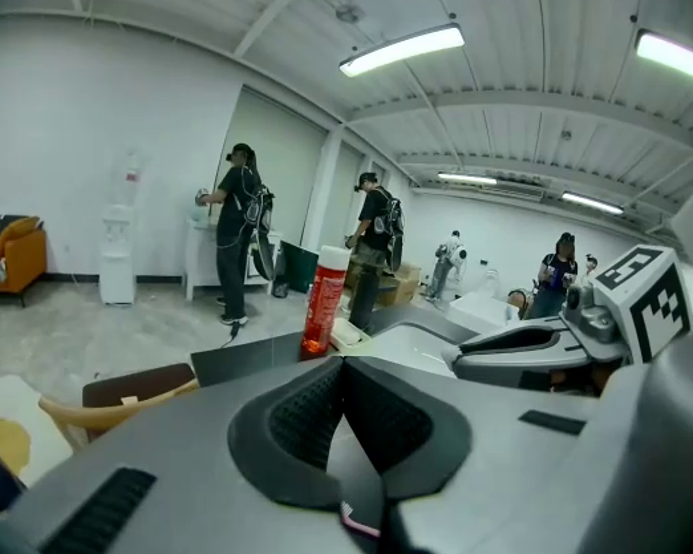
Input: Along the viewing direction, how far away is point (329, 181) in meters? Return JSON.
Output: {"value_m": 3.1}
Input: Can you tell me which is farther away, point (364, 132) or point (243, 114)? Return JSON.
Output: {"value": "point (364, 132)"}
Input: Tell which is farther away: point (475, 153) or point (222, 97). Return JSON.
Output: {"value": "point (475, 153)"}
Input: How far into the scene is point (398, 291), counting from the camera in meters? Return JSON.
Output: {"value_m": 3.0}
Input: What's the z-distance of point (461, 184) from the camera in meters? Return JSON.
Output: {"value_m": 4.1}
